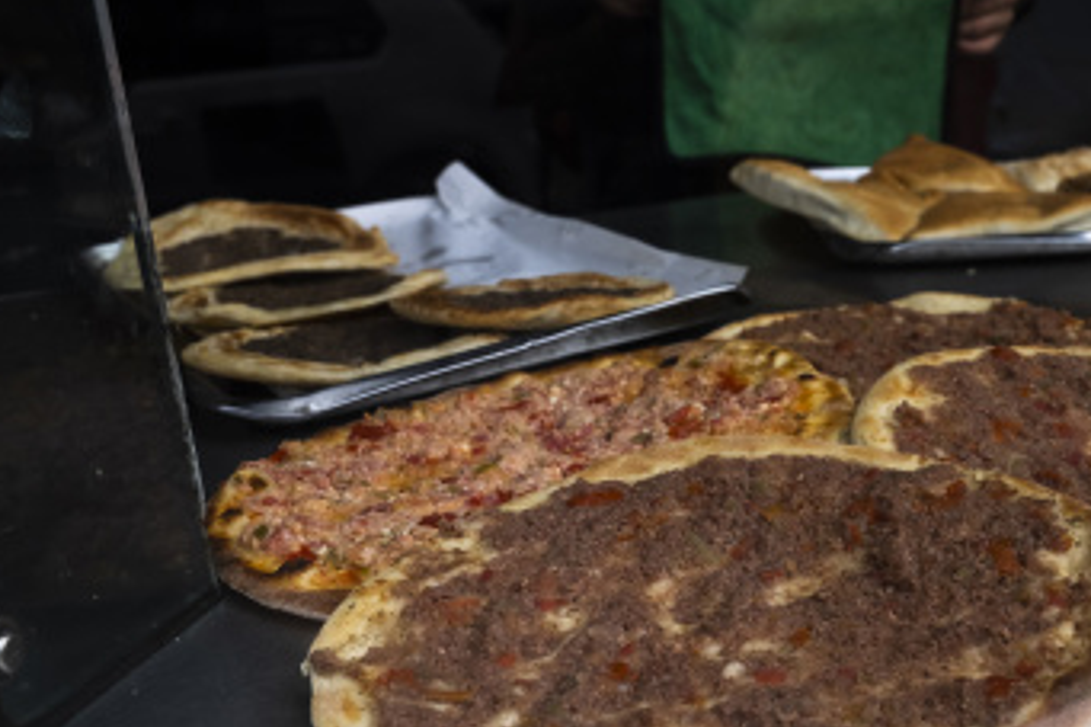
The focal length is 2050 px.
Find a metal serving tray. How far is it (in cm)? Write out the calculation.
Location: (468, 261)
Edge pixels: (187, 376), (737, 267)
Size in the image = √((737 − 187)² + (376 − 267)²) = 561 px
Physical size ≈ 29.1 cm
Distance = focal length × physical size / size in the image = 2050 × 29.1 / 561 = 106.3 cm
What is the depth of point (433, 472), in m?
0.816
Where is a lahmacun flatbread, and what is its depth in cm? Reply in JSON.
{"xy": [724, 664], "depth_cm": 69.3}
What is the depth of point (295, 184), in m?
1.280
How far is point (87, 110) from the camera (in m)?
0.688
